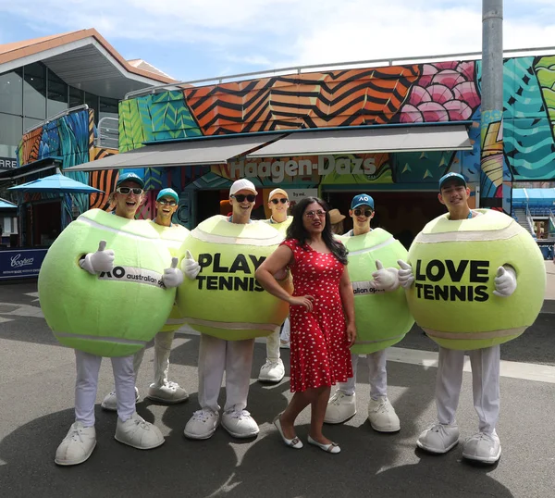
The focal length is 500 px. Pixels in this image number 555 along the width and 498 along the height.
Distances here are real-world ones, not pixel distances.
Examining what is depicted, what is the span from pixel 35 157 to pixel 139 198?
57.8 ft

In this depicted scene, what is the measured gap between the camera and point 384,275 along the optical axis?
3.52 meters

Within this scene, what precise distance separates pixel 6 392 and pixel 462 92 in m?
9.16

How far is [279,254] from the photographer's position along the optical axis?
3453mm

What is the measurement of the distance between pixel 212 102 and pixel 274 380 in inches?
326

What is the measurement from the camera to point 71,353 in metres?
6.40

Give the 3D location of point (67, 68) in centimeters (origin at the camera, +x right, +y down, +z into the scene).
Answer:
(-991, -855, 2345)

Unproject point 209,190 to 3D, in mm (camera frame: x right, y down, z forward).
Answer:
(-1699, -1468, 12398)

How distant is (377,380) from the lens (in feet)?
13.2

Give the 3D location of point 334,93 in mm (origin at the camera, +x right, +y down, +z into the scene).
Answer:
(1218, -3316, 10617)

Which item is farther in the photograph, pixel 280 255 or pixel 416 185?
pixel 416 185

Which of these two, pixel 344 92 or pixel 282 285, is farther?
pixel 344 92

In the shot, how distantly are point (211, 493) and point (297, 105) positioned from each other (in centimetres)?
922

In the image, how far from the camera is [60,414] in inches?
170

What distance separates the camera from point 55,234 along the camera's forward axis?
62.8ft

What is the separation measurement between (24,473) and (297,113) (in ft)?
30.0

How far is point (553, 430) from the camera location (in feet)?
12.9

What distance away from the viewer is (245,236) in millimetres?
3727

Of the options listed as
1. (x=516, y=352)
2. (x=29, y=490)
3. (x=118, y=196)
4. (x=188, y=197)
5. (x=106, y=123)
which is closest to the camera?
(x=29, y=490)

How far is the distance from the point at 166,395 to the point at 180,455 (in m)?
1.12

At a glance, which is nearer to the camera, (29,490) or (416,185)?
(29,490)

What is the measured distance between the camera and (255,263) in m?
3.63

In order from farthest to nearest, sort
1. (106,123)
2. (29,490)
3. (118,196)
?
(106,123) → (118,196) → (29,490)
